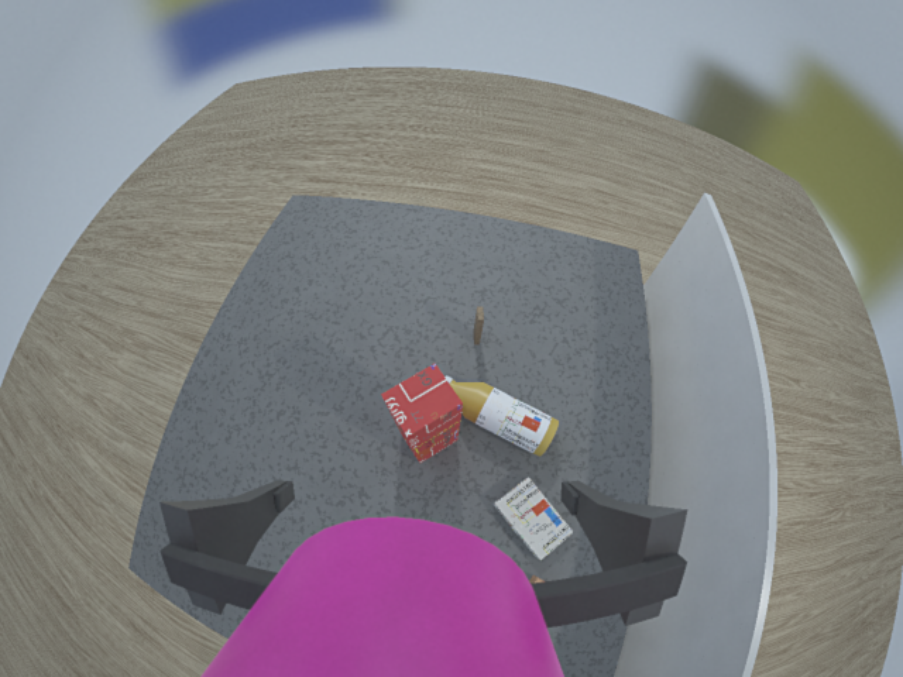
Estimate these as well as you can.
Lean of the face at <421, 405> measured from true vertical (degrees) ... 90 degrees
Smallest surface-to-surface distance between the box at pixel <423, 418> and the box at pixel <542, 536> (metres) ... 0.126 m
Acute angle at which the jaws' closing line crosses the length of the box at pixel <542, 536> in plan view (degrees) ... 55 degrees
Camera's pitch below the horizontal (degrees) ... 62 degrees
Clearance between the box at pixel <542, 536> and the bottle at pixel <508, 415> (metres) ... 0.039 m
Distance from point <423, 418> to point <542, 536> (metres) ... 0.303 m
